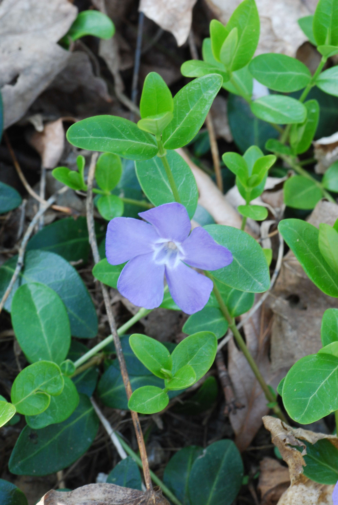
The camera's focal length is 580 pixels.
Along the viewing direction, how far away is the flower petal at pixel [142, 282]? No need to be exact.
5 in

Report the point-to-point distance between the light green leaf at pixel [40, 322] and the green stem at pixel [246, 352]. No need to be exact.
2 in

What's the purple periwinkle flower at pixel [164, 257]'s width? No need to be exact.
1 in

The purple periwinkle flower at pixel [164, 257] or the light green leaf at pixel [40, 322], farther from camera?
The light green leaf

